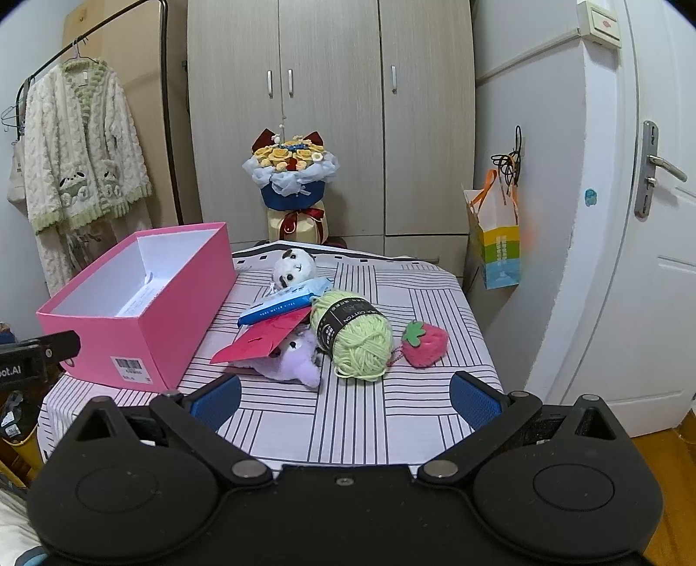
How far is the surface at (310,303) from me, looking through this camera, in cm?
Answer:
The camera is 40.0 centimetres from the surface at (310,303).
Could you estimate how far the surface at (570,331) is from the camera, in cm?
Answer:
65.0 centimetres or so.
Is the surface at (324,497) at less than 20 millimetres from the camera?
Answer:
no
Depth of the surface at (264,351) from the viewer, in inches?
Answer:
Somewhere near 12.7 inches.
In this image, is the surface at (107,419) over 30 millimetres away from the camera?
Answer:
yes
